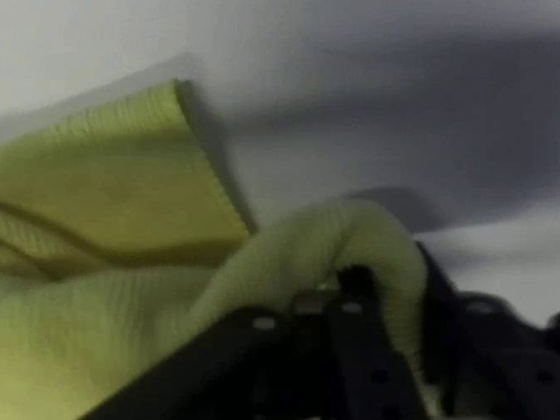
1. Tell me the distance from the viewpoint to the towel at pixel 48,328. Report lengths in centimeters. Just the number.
15.9
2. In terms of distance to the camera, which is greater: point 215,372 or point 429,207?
point 429,207
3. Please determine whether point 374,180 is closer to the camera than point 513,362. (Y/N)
N
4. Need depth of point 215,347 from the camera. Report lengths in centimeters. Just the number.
11.3
